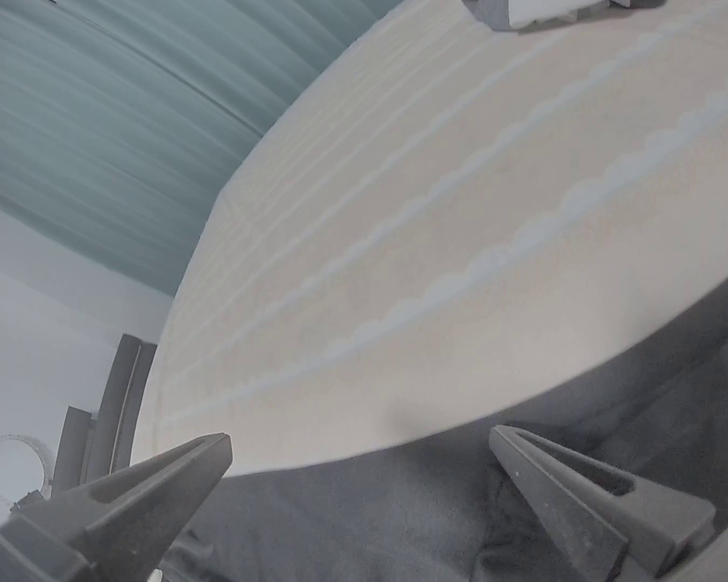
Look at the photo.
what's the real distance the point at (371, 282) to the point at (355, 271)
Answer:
2.2 centimetres
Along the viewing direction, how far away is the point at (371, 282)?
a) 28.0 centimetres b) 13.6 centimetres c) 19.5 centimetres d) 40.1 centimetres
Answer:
c)
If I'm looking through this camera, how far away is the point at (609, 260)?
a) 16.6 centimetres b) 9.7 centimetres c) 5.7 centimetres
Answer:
b)
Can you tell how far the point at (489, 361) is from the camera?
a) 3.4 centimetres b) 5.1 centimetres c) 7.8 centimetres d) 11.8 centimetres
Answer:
d)
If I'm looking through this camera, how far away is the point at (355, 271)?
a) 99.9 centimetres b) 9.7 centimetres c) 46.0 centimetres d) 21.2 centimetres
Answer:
d)
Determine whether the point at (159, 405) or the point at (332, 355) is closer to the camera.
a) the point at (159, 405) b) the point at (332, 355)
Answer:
b)
